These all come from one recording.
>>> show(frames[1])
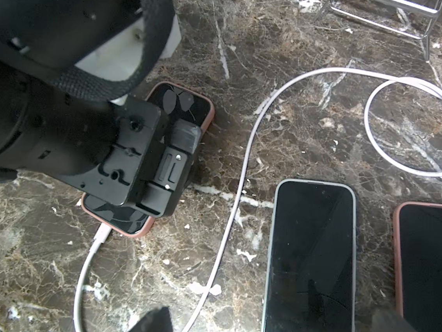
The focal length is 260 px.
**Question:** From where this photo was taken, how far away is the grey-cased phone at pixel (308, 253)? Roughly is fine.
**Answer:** In camera coordinates, the grey-cased phone at pixel (308, 253) has a depth of 8 inches.

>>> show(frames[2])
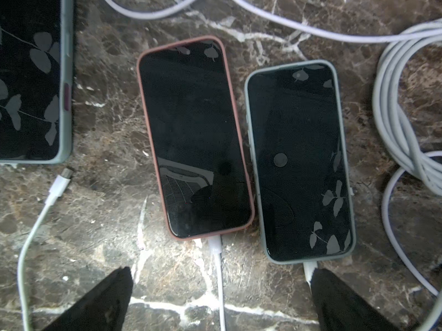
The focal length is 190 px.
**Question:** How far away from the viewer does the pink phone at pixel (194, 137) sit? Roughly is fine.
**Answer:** Measured from the camera, the pink phone at pixel (194, 137) is 6 inches away.

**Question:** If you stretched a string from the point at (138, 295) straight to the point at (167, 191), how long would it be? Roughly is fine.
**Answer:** The Euclidean distance from the point at (138, 295) to the point at (167, 191) measures 4 inches.

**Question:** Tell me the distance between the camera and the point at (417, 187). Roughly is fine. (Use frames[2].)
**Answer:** The scene depth at the point at (417, 187) is 6 inches.

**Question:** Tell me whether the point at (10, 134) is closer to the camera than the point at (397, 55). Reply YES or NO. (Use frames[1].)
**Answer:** YES

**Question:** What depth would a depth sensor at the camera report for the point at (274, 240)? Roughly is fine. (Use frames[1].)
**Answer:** The range from the camera to the point at (274, 240) is 9 inches.

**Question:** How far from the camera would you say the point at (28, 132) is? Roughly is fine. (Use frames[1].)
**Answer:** Looking through the camera, the point at (28, 132) is about 5 inches away.

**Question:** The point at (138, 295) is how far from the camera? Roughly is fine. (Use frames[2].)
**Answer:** Along the camera's viewing axis, the point at (138, 295) is 6 inches out.

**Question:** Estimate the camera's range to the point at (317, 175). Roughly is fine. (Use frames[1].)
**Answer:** Measured from the camera, the point at (317, 175) is 10 inches away.

